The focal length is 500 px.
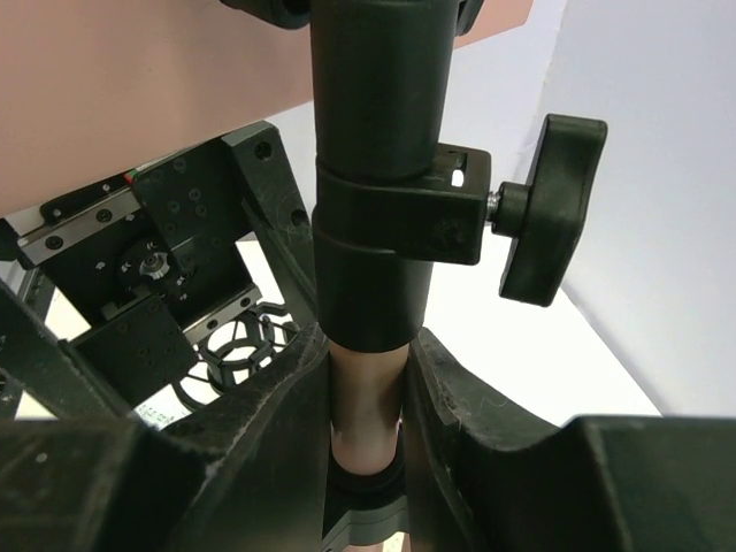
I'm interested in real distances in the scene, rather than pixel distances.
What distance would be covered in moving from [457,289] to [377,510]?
0.612 m

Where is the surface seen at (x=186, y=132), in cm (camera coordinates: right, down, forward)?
(-4.5, -3.6, 12.5)

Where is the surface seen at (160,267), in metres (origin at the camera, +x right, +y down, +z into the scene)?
(-0.090, -0.004, 0.218)

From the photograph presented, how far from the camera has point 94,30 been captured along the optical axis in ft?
0.332

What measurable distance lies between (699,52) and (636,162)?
0.135 meters

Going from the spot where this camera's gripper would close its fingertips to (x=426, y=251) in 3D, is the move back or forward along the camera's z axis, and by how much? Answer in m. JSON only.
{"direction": "back", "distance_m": 0.055}

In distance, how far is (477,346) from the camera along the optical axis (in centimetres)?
64.5

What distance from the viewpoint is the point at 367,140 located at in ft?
0.278

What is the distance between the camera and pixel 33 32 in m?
0.097

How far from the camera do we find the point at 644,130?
23.13 inches

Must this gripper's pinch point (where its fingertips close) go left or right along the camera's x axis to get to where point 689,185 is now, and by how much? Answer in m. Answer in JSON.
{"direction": "right", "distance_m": 0.352}

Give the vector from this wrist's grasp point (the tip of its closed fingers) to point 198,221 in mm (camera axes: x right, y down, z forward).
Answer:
(-72, -41, 64)

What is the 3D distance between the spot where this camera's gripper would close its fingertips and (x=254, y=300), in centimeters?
12.7

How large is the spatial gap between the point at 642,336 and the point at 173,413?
557mm

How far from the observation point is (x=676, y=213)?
55.5cm

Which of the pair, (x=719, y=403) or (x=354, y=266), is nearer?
(x=354, y=266)

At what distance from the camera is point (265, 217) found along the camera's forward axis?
8.23 inches

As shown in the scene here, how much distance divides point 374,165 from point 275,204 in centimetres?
12.9

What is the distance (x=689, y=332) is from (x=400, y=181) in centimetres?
58.8

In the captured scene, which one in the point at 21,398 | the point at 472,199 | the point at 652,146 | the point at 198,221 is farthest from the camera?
the point at 652,146

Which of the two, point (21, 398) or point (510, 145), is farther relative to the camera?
point (510, 145)

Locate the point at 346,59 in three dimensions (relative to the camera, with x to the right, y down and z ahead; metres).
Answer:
(-0.003, -0.034, 0.078)

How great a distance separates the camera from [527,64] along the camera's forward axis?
2.405 feet

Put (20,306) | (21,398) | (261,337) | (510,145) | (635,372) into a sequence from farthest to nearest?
1. (510,145)
2. (635,372)
3. (21,398)
4. (261,337)
5. (20,306)

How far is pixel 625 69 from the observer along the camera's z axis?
1.993 feet

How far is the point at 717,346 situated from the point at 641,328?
0.337 ft

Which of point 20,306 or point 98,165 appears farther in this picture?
point 20,306
